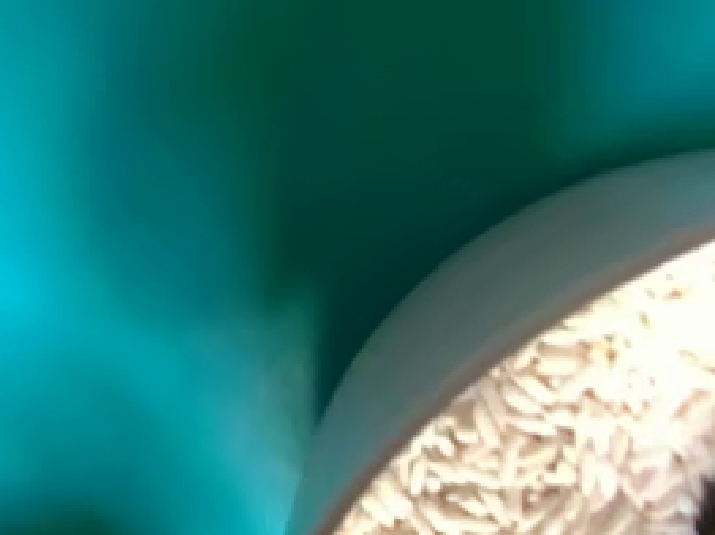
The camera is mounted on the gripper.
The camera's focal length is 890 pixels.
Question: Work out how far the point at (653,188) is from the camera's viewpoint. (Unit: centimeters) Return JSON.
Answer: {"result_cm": 10.2}

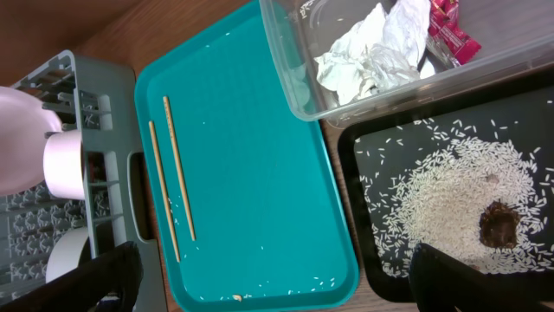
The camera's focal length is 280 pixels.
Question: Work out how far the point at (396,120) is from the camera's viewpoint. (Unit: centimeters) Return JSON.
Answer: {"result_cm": 30.9}

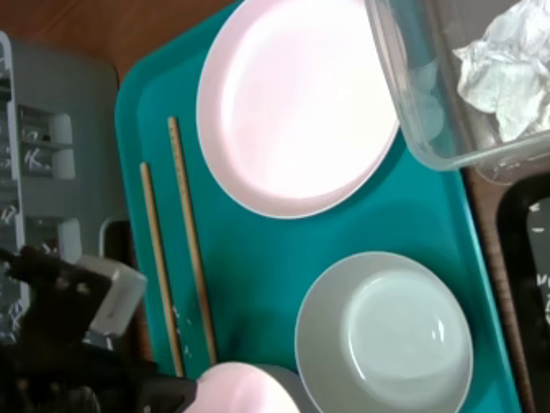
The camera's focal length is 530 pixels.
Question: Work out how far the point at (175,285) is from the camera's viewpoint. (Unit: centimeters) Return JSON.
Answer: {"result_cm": 48.6}

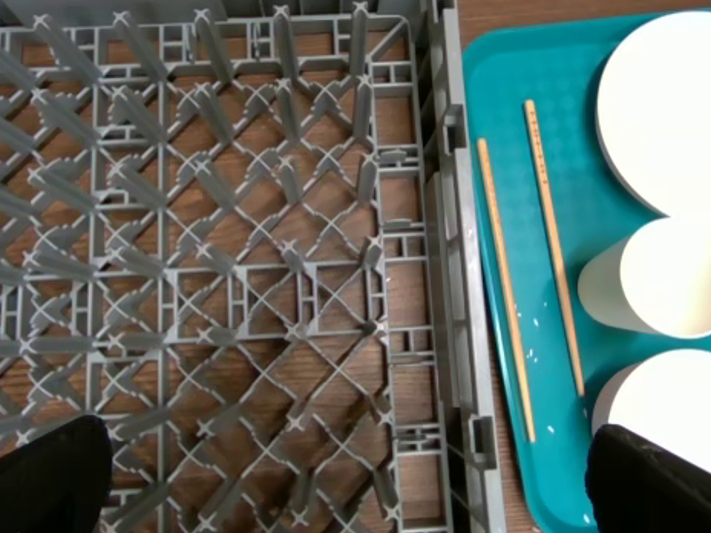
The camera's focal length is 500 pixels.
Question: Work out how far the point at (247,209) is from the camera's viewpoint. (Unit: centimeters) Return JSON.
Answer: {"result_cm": 38.7}

